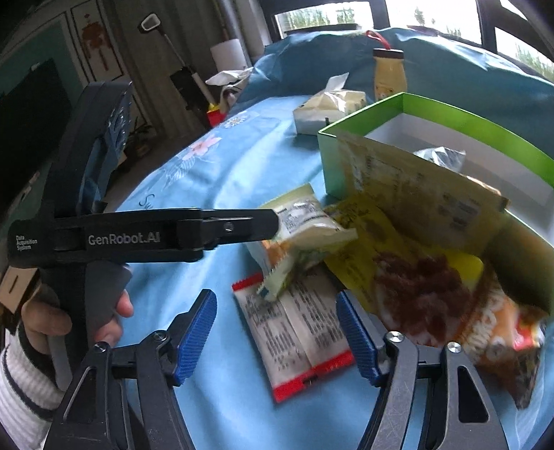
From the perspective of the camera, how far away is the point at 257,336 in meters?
0.13

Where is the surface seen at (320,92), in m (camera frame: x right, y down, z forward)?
(0.077, -0.232, 0.331)

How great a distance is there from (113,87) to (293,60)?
0.64 m

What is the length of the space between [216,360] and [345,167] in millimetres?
180

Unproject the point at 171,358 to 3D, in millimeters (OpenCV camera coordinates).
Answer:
(-39, 49, 64)

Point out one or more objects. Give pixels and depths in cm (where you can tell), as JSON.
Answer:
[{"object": "yellow packet", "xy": [413, 277], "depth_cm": 10.9}, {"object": "tan pouch", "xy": [421, 194], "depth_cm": 11.7}, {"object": "orange packet", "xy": [499, 334]}, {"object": "red-edged packet", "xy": [295, 334], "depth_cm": 12.6}]

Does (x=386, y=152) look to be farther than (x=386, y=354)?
Yes

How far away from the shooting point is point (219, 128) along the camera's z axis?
46.2 centimetres

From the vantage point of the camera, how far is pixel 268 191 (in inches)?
9.97

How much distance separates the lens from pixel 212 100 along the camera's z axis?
115.2 centimetres

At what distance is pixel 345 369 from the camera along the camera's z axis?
0.358ft

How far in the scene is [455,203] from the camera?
97 millimetres

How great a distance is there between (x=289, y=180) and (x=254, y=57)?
1254mm

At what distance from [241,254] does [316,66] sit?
0.58m

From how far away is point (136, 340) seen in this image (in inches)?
5.74

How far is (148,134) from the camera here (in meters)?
1.92

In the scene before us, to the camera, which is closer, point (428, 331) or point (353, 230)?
point (428, 331)

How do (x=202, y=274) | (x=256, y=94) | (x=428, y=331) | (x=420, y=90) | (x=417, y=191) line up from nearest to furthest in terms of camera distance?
(x=428, y=331)
(x=417, y=191)
(x=202, y=274)
(x=420, y=90)
(x=256, y=94)
